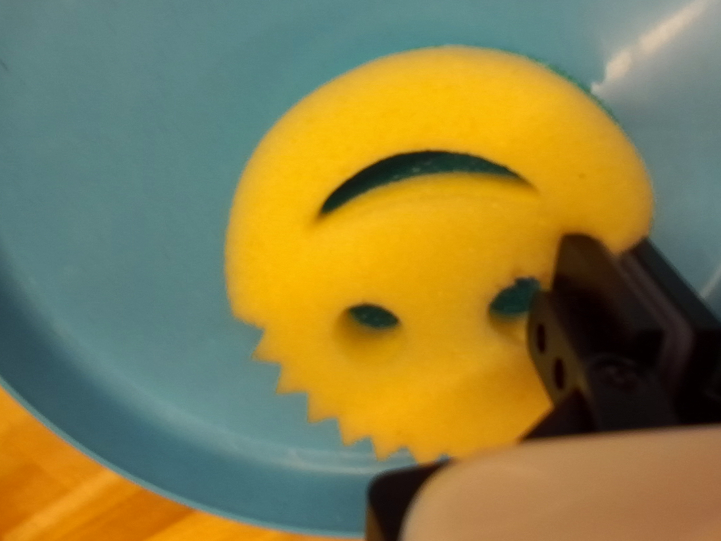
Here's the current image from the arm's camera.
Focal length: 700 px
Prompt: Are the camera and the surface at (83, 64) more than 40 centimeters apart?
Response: nope

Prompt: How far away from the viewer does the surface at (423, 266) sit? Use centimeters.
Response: ~15.8 centimeters

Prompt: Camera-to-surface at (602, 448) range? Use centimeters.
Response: ~7.9 centimeters

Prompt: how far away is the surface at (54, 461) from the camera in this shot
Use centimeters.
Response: ~24.6 centimeters

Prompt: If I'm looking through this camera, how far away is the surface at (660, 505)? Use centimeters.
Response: ~7.1 centimeters

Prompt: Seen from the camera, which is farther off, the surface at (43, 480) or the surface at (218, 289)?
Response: the surface at (43, 480)

